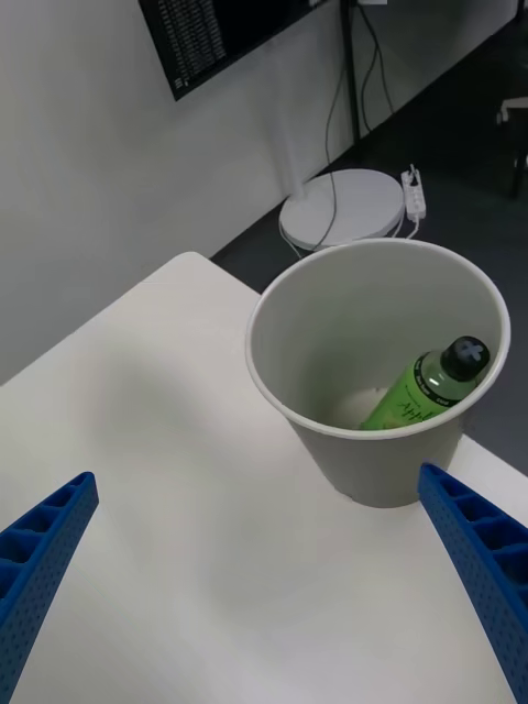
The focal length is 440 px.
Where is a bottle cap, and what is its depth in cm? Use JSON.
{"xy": [464, 358], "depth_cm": 32.9}
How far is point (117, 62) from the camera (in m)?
1.331
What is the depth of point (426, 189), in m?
1.966
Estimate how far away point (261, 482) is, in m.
0.538
